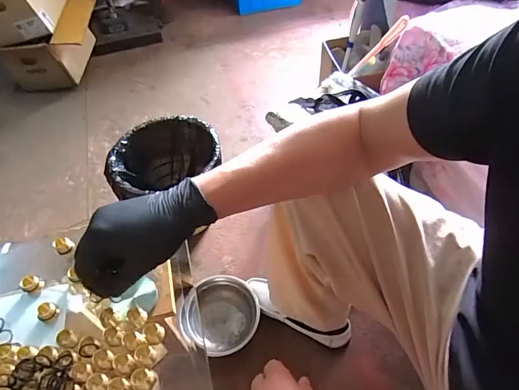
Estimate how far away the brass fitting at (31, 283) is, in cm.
43.3
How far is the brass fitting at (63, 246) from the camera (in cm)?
46.4
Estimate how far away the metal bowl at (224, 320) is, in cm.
87.7
